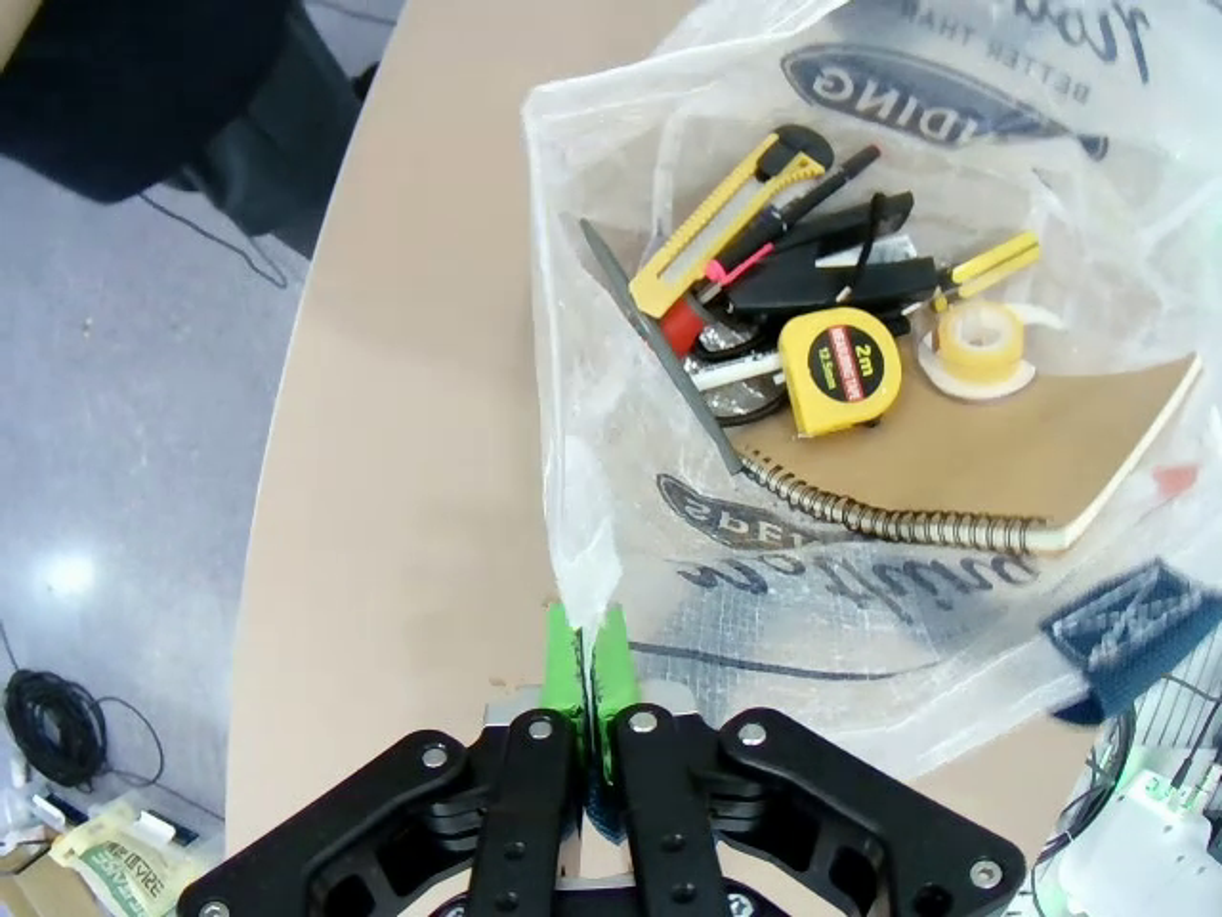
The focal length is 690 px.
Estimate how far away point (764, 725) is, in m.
0.103
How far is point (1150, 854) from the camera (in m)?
0.445
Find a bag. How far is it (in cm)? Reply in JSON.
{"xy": [1054, 119], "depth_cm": 21.0}
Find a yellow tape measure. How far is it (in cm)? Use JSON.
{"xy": [837, 352], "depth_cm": 32.1}
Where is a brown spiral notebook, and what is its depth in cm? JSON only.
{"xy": [1016, 472], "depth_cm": 23.0}
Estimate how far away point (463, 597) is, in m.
0.390
